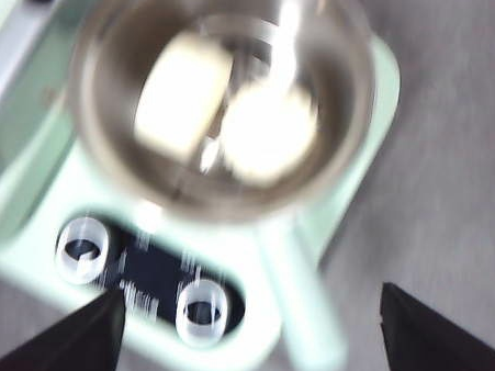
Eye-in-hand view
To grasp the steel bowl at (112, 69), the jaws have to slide left.
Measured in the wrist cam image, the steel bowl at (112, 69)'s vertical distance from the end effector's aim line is three centimetres up.
